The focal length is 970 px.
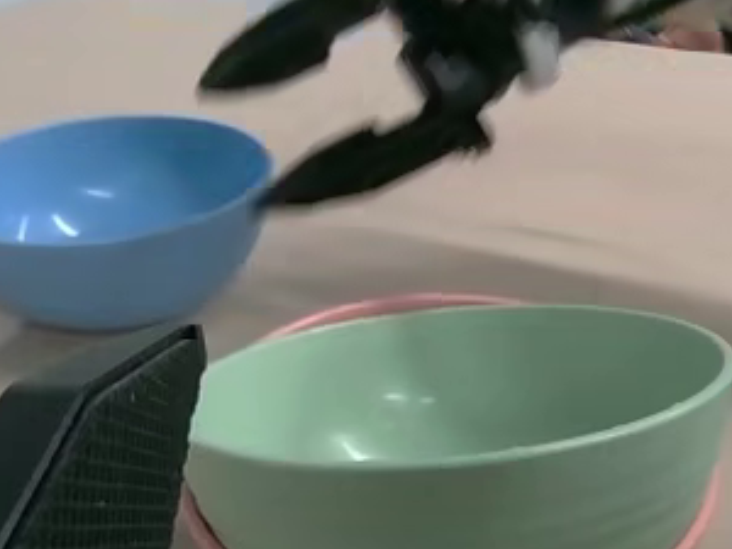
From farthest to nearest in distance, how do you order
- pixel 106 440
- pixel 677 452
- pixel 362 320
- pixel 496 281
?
pixel 496 281 → pixel 362 320 → pixel 677 452 → pixel 106 440

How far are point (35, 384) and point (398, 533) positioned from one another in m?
0.112

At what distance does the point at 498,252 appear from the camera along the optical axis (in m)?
0.442

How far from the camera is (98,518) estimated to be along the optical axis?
0.246ft

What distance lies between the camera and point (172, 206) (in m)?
0.458

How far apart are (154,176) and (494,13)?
0.214m

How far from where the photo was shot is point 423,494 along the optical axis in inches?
6.88

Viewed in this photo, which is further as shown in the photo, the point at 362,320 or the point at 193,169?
the point at 193,169

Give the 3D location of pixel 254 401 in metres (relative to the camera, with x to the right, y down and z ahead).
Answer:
(-0.030, 0.035, 0.265)

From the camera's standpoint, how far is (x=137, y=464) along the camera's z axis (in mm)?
83

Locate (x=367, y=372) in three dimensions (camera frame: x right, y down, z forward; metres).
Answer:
(0.001, 0.029, 0.287)

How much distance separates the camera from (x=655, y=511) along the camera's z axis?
0.190 metres

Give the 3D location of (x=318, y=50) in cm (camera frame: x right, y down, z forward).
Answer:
(-1.6, -7.8, 33.6)

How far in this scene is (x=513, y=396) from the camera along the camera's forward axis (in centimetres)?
28.4

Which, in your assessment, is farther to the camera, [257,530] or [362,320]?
[362,320]

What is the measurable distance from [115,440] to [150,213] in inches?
15.39

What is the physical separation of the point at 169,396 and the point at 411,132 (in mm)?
247

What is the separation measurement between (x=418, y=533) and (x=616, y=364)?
0.109m

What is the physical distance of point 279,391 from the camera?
27.1 cm

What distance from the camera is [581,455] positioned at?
6.89 inches

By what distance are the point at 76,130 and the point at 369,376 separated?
0.240 metres

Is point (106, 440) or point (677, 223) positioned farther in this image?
point (677, 223)

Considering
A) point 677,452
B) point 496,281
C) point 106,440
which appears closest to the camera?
point 106,440
